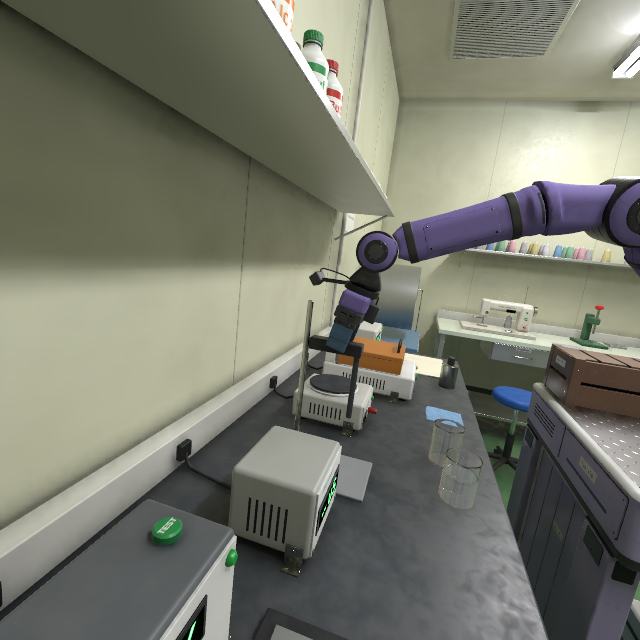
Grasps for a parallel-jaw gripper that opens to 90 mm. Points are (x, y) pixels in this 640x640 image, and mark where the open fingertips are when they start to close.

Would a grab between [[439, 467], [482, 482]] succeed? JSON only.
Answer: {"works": true}

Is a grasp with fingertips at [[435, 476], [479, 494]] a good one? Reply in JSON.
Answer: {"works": false, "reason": "misses"}

